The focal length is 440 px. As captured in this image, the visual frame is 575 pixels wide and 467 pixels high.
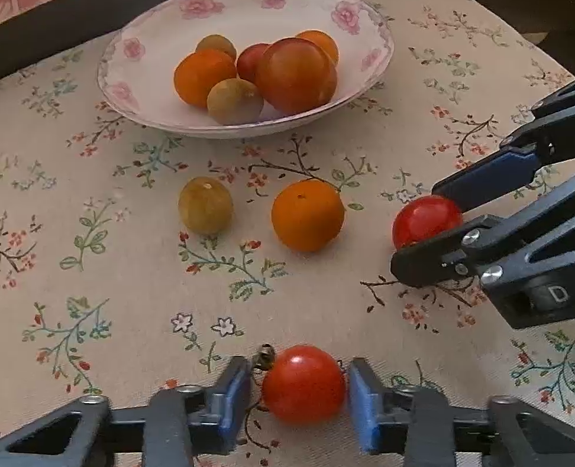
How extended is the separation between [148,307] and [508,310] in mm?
143

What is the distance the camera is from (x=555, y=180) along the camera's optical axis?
8.71 inches

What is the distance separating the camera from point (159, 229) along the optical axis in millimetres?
209

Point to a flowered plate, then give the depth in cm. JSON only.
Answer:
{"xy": [161, 46], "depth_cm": 28.5}

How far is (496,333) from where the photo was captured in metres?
0.17

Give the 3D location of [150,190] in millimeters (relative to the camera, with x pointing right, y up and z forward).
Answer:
(-72, 23, 225)

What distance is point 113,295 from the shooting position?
0.19 m

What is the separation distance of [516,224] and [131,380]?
0.15 metres

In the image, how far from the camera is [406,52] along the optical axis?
0.962 feet

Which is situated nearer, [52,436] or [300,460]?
[52,436]

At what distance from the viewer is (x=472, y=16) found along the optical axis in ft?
1.07

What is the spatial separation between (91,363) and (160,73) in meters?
0.19

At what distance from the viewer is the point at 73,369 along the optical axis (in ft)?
0.55

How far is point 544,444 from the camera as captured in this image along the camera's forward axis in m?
0.07

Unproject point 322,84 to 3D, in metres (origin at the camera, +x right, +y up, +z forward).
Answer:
(0.017, 0.076, 0.215)

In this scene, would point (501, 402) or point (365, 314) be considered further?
point (365, 314)

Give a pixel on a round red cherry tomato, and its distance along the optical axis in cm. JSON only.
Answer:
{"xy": [303, 386], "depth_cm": 13.5}

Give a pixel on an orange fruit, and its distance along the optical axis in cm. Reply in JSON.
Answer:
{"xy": [307, 215], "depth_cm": 18.4}

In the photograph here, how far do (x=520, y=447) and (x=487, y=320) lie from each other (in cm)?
11.5

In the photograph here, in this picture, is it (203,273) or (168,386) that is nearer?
(168,386)
